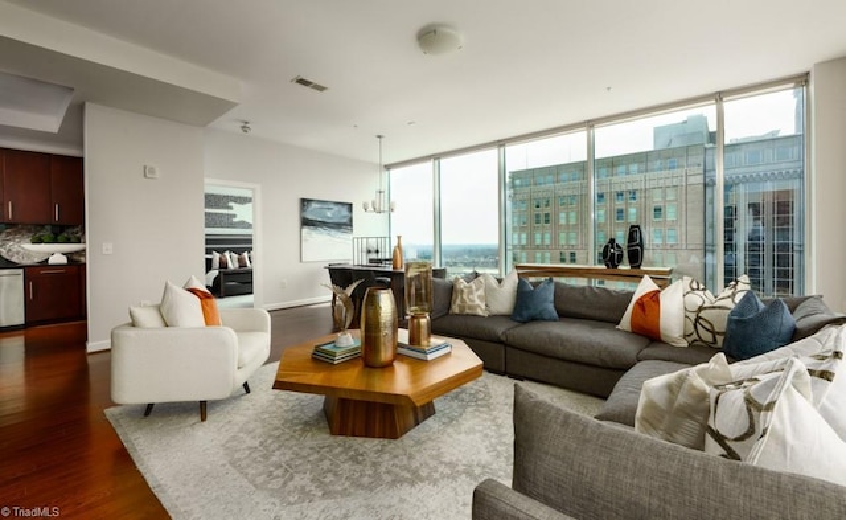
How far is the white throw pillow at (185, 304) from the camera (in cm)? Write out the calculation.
Endpoints: (159, 307), (201, 307)
True size ≈ 27.6 cm
Apparent size = 201 - 159 = 42 px
Focal length ≈ 390 px
Depth = focal length × true size / apparent size = 390 × 27.6 / 42 = 256.3 cm
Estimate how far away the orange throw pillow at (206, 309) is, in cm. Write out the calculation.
Endpoints: (197, 288), (217, 326)
True size ≈ 30.7 cm
Apparent size = √((217 - 197)² + (326 - 288)²) = 43 px
Depth = focal length × true size / apparent size = 390 × 30.7 / 43 = 278.4 cm
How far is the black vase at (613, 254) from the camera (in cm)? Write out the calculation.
Endpoints: (612, 237), (612, 268)
True size ≈ 34.6 cm
Apparent size = 268 - 237 = 31 px
Depth = focal length × true size / apparent size = 390 × 34.6 / 31 = 435.3 cm
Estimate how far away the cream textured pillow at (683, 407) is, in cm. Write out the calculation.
Endpoints: (719, 352), (687, 447)
True size ≈ 23.4 cm
Apparent size = √((719 - 687)² + (447 - 352)²) = 100 px
Depth = focal length × true size / apparent size = 390 × 23.4 / 100 = 91.3 cm
